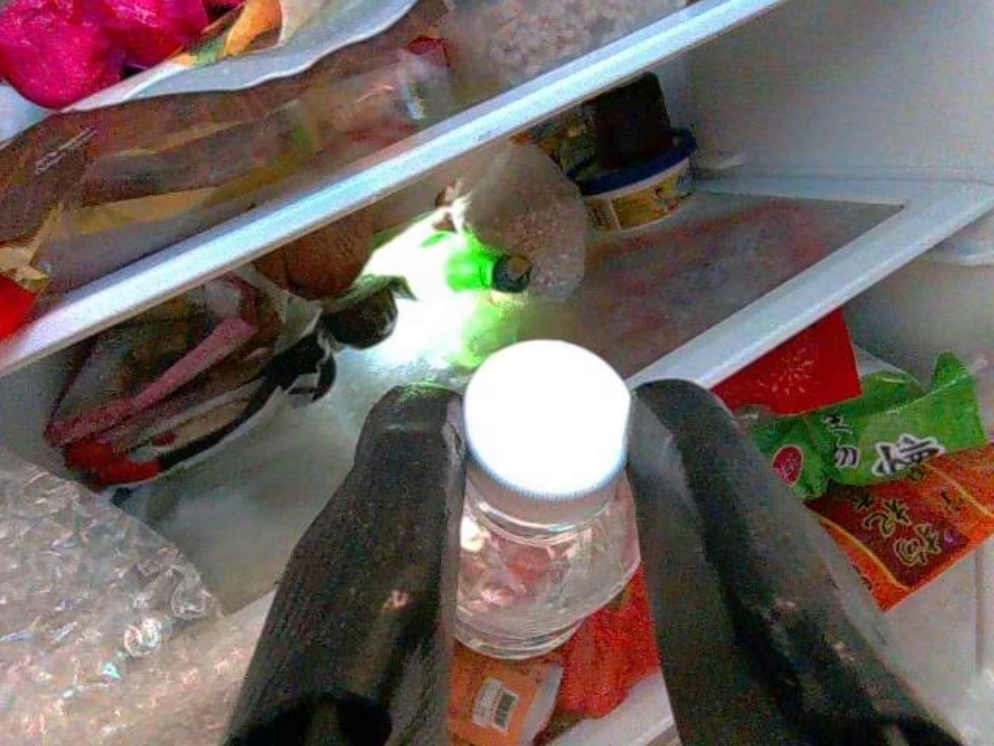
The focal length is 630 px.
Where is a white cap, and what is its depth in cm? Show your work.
Position in the image: (547, 404)
Opposite edges: (547, 341), (547, 522)
Size in pixels = 522 - 341 = 181 px
Physical size ~ 2.8 cm
Distance from the camera = focal length * physical size / size in pixels = 630 * 2.8 / 181 = 9.7 cm
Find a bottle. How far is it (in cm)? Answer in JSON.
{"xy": [547, 536], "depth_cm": 10.6}
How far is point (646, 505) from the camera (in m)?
0.087
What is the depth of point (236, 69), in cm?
17.6
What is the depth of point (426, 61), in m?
0.222
